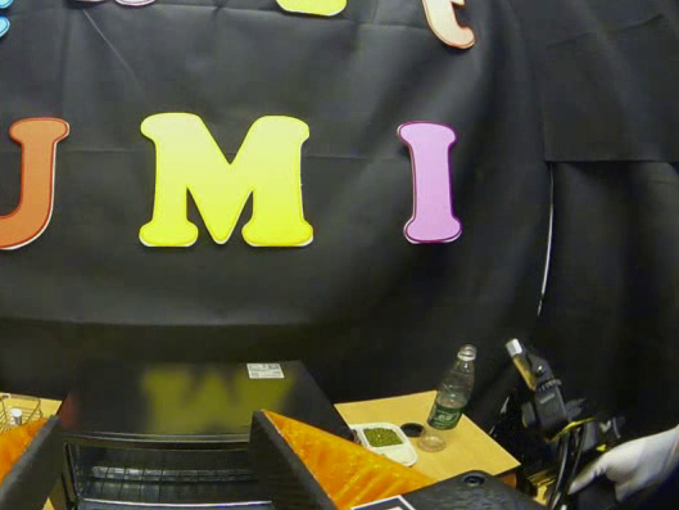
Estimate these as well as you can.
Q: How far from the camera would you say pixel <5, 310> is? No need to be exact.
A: 55 cm
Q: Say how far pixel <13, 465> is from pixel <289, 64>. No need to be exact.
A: 81 cm
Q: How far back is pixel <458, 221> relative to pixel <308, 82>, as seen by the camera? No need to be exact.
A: 14 cm
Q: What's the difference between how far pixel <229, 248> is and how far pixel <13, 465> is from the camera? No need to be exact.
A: 63 cm
